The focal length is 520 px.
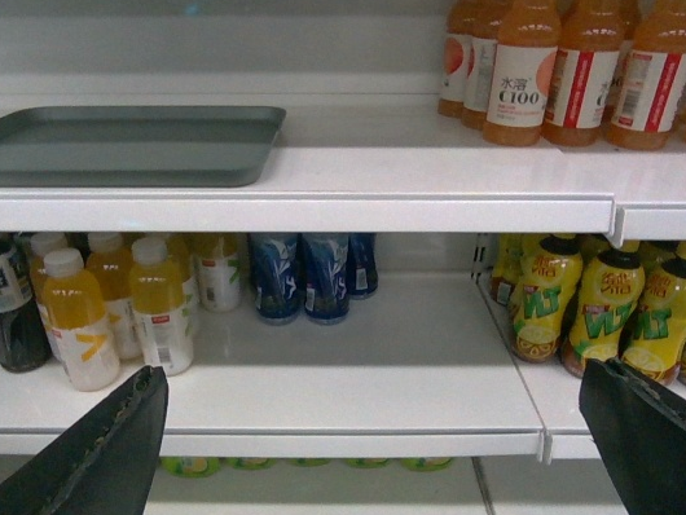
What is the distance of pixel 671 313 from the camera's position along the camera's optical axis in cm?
61.0

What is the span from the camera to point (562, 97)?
58.0cm

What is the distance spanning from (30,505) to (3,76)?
0.863m

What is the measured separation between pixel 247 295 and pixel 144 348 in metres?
0.219

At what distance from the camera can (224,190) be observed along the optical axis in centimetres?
46.0

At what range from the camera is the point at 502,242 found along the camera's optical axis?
805 mm

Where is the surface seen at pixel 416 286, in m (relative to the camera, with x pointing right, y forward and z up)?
(0.123, 0.884, -0.049)

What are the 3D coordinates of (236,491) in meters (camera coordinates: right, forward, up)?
(-0.172, 0.818, -0.375)

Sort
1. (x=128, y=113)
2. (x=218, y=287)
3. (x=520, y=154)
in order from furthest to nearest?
(x=218, y=287)
(x=128, y=113)
(x=520, y=154)

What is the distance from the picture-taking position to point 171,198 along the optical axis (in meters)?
0.453

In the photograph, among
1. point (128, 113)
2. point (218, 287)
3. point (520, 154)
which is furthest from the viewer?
point (218, 287)

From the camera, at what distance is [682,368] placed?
2.203 ft

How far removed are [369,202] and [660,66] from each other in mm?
353

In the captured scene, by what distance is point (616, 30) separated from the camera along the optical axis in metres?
0.546

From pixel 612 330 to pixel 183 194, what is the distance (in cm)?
53.3

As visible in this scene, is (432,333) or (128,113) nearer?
(128,113)

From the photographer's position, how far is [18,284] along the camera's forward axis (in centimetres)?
63.3

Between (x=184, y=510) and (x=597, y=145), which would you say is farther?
(x=184, y=510)

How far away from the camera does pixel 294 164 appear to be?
53.2 centimetres

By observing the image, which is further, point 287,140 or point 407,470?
point 407,470

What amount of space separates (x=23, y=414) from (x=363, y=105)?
0.614 metres

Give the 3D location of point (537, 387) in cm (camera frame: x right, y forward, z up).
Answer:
(25.3, 67.7, -16.9)

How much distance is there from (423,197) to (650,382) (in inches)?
14.67
